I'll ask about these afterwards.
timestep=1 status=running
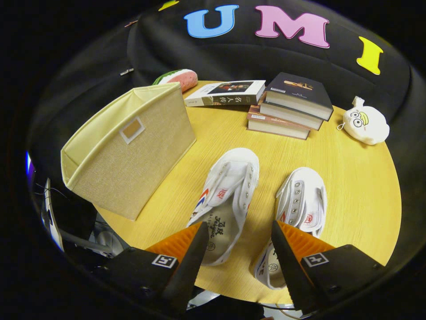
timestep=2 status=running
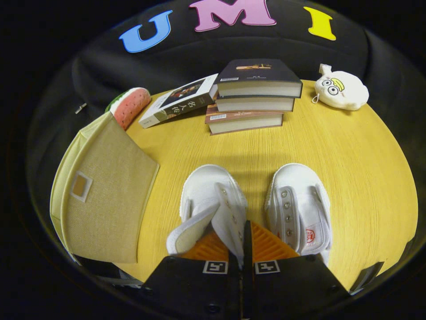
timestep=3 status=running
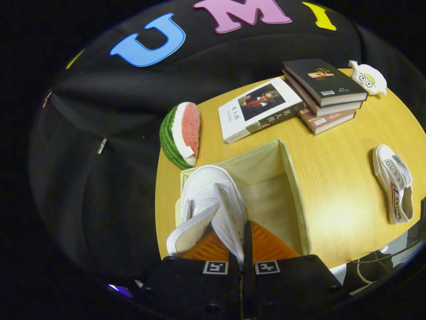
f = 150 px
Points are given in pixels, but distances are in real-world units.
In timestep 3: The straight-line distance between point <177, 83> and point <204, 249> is 0.759 meters.
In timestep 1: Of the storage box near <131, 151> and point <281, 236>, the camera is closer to point <281, 236>.
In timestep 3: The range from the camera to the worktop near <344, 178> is 0.247 meters.
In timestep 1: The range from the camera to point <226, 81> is 0.739 meters.
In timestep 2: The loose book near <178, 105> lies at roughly 0.363 meters from the camera.
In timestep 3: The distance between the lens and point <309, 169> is 0.308 meters.
